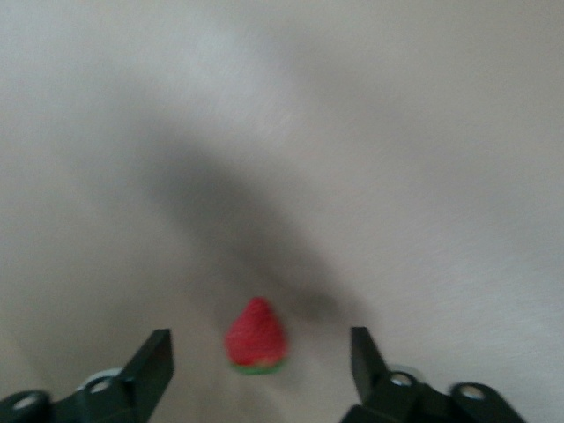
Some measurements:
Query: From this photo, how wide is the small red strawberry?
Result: ~3.6cm
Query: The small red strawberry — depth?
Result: ~18.9cm
